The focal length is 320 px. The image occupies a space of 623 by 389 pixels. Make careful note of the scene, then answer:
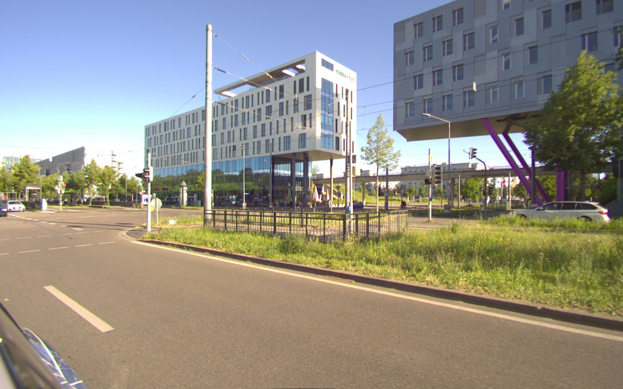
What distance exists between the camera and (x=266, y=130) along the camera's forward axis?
224 feet

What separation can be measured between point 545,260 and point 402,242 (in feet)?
10.5

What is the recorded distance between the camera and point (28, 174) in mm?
50494

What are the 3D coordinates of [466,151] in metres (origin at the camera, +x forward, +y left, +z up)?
(25.91, -12.78, 3.25)

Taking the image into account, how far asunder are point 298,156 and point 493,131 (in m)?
36.2

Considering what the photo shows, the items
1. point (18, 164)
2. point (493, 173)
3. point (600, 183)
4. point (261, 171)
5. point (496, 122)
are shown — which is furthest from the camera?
point (261, 171)

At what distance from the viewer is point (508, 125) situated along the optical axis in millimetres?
45937

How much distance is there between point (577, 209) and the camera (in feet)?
55.7

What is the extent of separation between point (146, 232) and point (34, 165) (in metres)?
51.8

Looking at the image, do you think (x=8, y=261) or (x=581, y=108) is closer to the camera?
(x=8, y=261)

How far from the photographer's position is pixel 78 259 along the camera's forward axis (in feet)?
26.3

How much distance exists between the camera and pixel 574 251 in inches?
282

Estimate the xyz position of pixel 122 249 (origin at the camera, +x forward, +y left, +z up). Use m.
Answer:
(9.64, 5.49, -1.61)

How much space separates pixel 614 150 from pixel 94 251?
3541cm

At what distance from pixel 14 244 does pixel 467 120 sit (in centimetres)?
4586

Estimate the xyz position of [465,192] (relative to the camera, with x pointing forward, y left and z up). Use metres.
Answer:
(73.99, -36.22, 0.23)

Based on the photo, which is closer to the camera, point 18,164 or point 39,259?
point 39,259

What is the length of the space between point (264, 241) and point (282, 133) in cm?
5715

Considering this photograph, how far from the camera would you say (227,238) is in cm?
980

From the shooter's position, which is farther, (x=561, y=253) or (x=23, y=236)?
(x=23, y=236)

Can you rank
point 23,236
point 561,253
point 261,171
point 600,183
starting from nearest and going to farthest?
point 561,253 < point 23,236 < point 600,183 < point 261,171

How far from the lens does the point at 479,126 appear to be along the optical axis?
45816 mm

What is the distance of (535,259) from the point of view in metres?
6.65
